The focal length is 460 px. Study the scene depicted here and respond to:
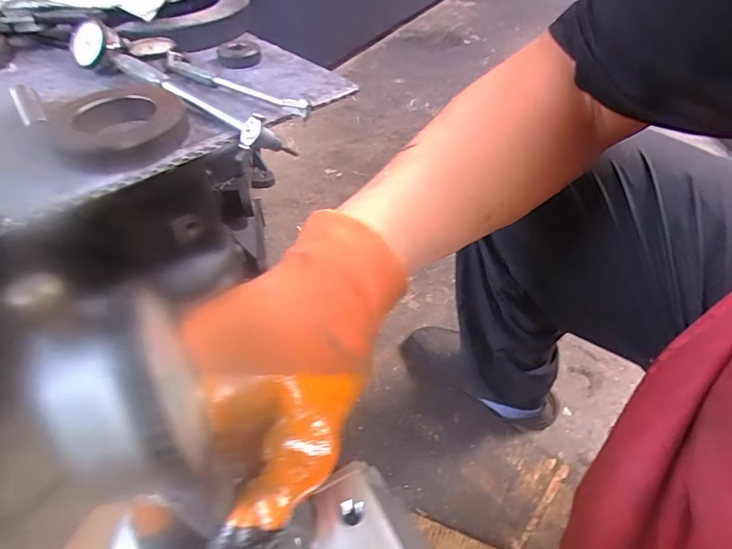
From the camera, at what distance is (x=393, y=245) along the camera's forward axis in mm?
226

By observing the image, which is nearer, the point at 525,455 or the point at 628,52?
the point at 628,52

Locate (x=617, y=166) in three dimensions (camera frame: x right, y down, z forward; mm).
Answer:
(205, -88, 375)

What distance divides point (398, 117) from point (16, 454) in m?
1.289

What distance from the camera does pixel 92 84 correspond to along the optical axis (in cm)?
53.3

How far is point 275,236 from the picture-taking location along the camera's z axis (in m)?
1.077

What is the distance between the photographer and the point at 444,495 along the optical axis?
2.133 ft

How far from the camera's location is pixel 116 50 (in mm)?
521

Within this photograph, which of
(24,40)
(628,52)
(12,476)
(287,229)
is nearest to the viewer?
(628,52)

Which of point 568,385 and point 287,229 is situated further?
point 287,229

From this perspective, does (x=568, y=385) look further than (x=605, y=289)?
Yes

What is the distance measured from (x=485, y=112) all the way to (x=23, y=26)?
634 mm

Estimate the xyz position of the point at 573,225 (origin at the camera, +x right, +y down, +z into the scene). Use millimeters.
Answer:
(190, -45, 422)

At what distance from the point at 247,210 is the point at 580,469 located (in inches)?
26.66

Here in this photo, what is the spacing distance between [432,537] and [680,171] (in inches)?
20.43

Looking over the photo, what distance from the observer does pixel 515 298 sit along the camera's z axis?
48.3cm

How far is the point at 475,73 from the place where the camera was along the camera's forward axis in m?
1.764

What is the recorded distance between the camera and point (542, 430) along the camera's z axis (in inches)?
28.20

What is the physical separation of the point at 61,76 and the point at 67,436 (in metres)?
0.588

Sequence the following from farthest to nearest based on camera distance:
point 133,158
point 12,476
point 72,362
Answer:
point 72,362 → point 12,476 → point 133,158

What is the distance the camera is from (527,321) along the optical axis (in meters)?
0.525

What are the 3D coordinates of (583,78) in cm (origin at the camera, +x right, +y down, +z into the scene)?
(13.1, -11.8, 27.7)

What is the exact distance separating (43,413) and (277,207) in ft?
2.055
